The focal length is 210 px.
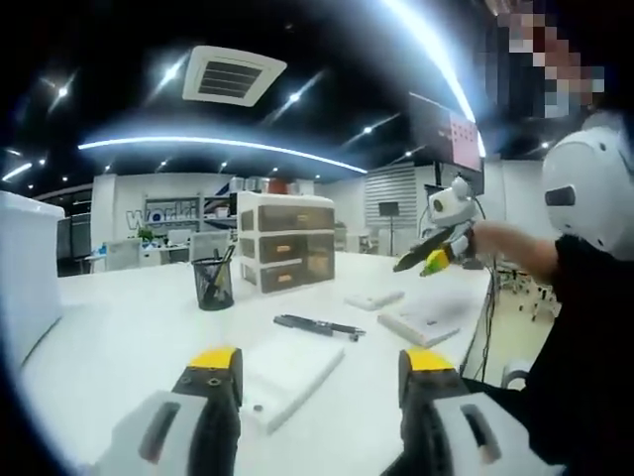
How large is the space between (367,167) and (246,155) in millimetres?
3193

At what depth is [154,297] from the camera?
0.41 m

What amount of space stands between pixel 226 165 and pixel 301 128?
2460 mm

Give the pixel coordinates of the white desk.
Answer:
(119, 327)

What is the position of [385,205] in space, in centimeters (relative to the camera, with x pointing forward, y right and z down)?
(514.5, 166.2, -118.9)

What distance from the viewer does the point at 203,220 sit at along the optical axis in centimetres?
447.9

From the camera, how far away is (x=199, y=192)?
14.484 ft

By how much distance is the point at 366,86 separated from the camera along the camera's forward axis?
2101 mm

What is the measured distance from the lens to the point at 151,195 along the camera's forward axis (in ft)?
12.07

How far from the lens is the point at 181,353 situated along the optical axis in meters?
0.21

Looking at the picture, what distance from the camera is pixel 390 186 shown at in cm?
516.4

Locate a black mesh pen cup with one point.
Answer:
(211, 284)

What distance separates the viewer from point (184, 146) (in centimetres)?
319.2

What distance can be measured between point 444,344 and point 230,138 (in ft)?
13.96

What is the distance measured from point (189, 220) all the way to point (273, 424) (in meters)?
5.26

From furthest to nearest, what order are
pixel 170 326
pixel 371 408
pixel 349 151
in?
pixel 349 151 > pixel 170 326 > pixel 371 408

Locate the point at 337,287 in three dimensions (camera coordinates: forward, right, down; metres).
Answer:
(0.539, 0.041, 0.092)

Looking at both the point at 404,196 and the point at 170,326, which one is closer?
the point at 170,326

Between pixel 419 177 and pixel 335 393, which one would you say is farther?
pixel 419 177
